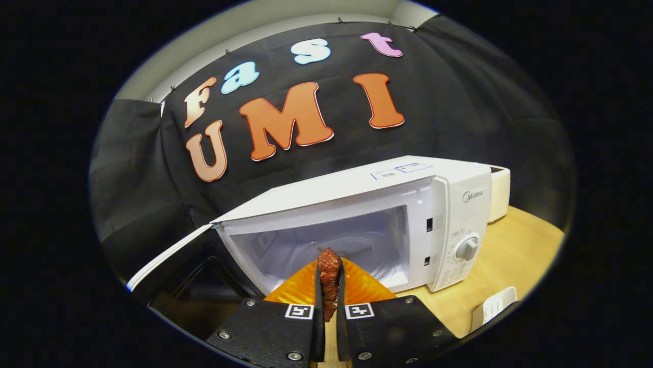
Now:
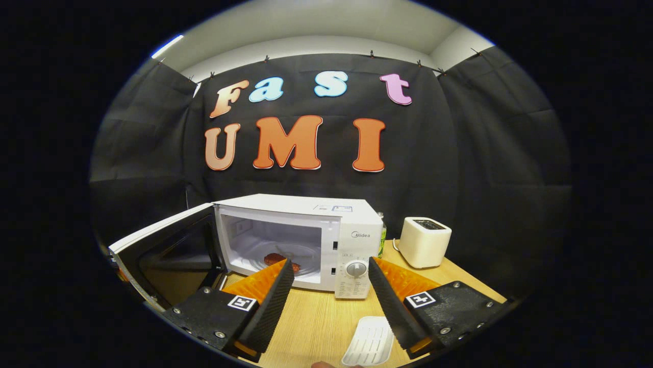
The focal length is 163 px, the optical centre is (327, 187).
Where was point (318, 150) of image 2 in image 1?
[324, 117]
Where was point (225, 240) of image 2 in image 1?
[250, 267]
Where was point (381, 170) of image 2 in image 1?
[402, 123]
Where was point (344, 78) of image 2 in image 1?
[323, 43]
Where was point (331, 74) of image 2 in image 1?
[307, 43]
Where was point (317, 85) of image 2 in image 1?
[296, 55]
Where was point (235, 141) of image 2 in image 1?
[222, 140]
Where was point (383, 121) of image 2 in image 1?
[384, 73]
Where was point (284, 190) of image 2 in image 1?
[300, 176]
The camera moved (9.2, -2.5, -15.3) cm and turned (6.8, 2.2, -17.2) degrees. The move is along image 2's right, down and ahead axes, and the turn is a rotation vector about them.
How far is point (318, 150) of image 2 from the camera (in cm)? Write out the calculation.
In image 1: (324, 117)
Lens distortion: too large to triangulate
Depth by eye ~ 78.4 cm
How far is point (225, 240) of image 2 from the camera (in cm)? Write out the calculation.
In image 1: (250, 267)
Lens distortion: too large to triangulate
Depth by eye ~ 38.2 cm
